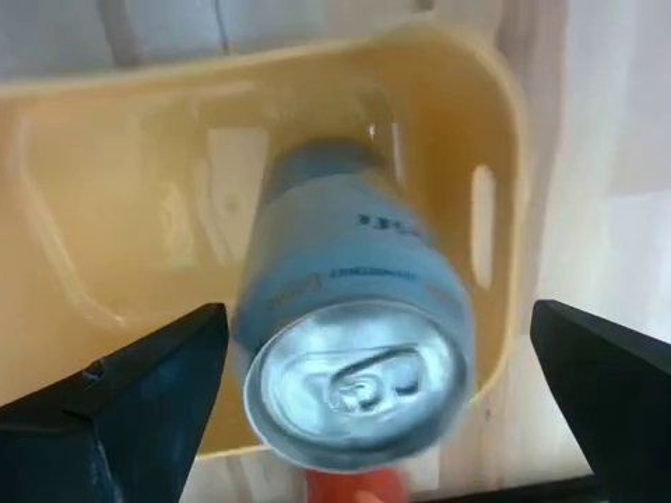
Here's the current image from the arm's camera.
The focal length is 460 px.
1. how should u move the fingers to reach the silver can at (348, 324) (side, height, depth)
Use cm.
left: 1.1 cm, up: 0.6 cm, back: 0.9 cm
